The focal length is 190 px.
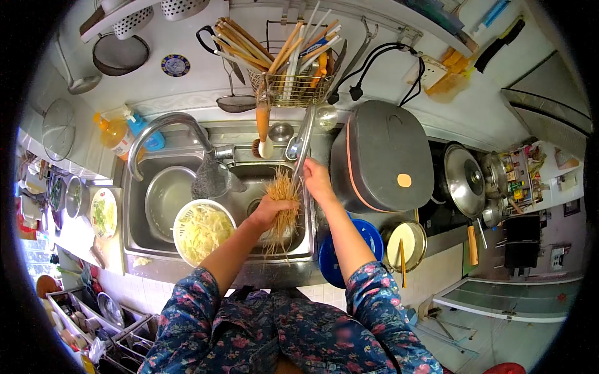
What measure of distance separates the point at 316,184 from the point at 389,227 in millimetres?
375

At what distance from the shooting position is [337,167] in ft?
2.016

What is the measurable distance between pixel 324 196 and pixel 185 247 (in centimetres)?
42.9

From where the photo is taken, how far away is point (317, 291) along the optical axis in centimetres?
124.6

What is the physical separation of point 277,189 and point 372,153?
0.244m

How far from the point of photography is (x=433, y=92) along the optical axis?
0.436 metres

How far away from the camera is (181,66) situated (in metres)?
0.307

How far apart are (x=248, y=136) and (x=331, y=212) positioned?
0.439 metres

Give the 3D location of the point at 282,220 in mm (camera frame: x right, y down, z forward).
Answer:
(-60, 95, 460)

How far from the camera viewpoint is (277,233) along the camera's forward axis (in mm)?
460

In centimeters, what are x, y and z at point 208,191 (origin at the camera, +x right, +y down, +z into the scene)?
(-28.8, 3.0, 50.7)

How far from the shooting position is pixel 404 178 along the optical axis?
1.407 ft

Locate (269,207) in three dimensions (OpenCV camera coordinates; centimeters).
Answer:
(-8.8, 6.1, 44.1)

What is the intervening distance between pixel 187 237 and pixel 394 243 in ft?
2.269

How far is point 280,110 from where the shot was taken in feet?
1.903

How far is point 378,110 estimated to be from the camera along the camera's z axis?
46.7 centimetres

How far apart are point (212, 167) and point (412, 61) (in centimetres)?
59.4

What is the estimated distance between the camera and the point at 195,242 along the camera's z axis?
0.461 metres
